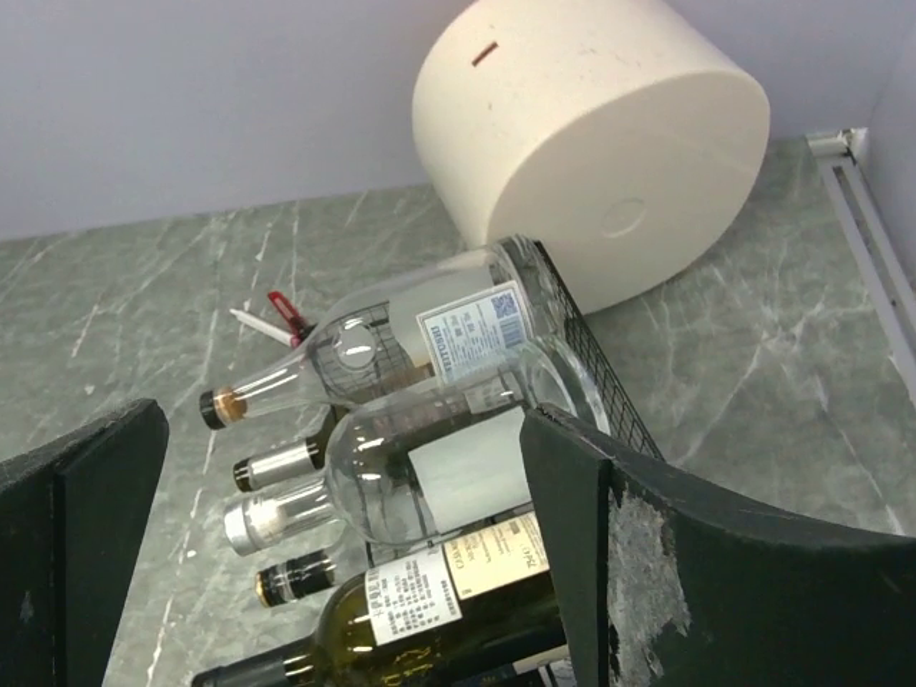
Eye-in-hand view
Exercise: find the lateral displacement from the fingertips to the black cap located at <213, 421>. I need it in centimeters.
Left: 10.2 centimeters
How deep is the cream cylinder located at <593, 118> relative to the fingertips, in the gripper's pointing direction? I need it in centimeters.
About 27.9 centimeters
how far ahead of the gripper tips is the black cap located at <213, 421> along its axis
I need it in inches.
About 6.2 inches
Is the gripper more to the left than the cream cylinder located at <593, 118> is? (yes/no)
Yes
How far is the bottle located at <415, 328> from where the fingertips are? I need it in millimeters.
About 255 millimeters
